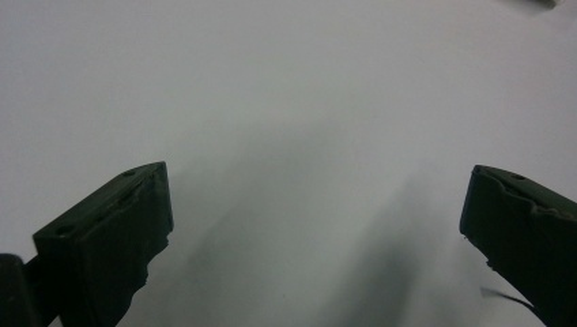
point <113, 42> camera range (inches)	6.2
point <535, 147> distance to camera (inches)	5.4
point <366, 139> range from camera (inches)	5.3
